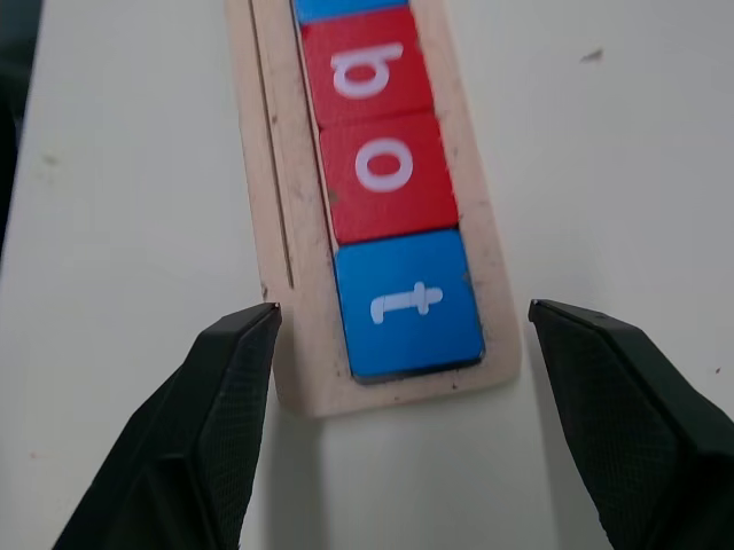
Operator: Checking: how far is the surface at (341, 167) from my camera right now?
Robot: 11.7cm
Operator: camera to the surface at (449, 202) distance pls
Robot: 11.5cm
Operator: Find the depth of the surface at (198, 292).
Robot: 12.6cm
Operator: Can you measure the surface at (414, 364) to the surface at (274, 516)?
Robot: 5.4cm
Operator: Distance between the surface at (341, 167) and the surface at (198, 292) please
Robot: 5.2cm
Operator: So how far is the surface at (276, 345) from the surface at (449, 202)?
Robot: 5.7cm
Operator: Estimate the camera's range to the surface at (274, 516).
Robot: 11.6cm
